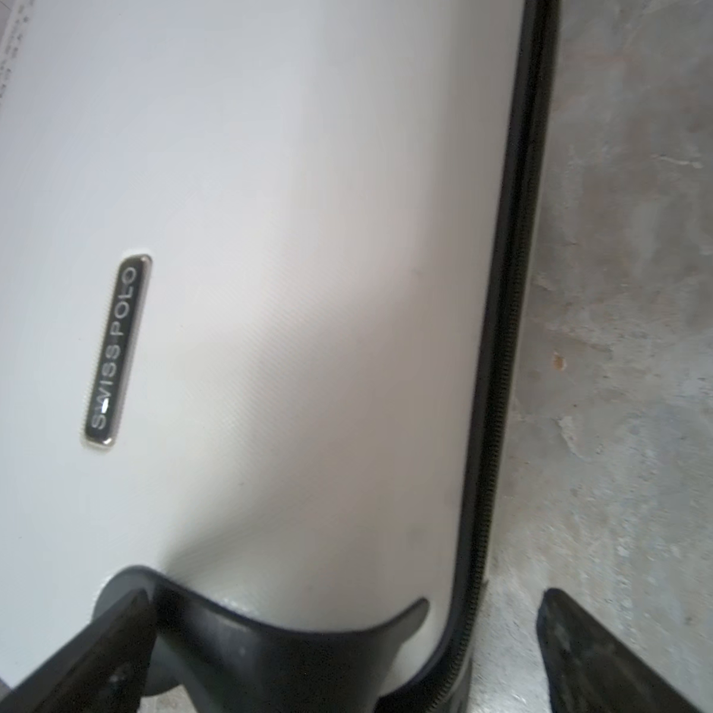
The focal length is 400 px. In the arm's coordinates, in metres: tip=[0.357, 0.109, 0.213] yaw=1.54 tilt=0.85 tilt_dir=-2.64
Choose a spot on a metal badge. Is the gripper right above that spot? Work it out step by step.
Metal badge: at (109, 382)
Spot straight below the gripper: (330, 613)
Error right in the picture ≈ -0.067 m
Error up in the picture ≈ 0.056 m
Picture right, in the arm's axes = (cos(yaw), sin(yaw)) = (cos(1.54), sin(1.54)) = (0.031, 1.000)
Picture up, in the arm's axes = (-sin(yaw), cos(yaw)) = (-1.000, 0.031)
Move = error right × picture right + error up × picture up = -0.067 × (0.031, 1.000) + 0.056 × (-1.000, 0.031) = (-0.058, -0.065) m
Goal = tip + move = (0.357, 0.109) + (-0.058, -0.065) = (0.299, 0.044) m
Length of the move = √((-0.058)² + (-0.065)²) = 0.087 m
Lined up (within 0.02 m)? 0.087 ≥ 0.02, so no
